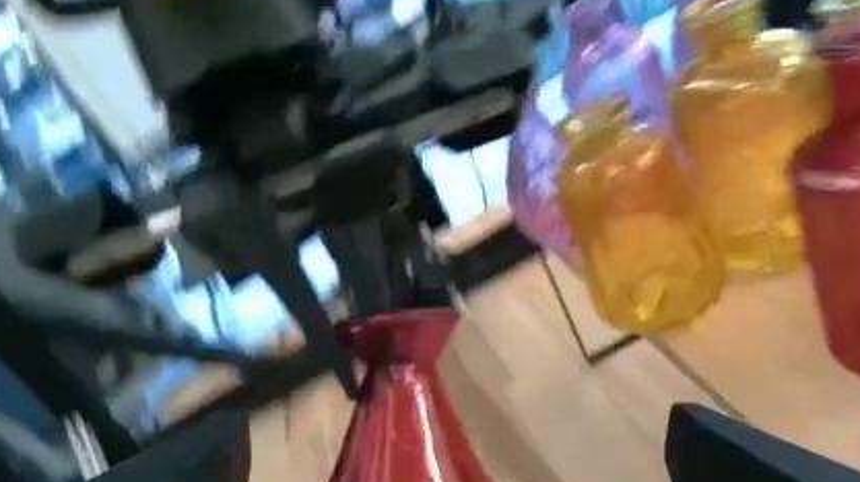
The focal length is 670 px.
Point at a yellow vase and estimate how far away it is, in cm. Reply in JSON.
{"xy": [652, 266], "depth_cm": 30.7}
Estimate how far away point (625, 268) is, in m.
0.31
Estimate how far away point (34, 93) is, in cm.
302.3
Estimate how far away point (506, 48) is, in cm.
23.5
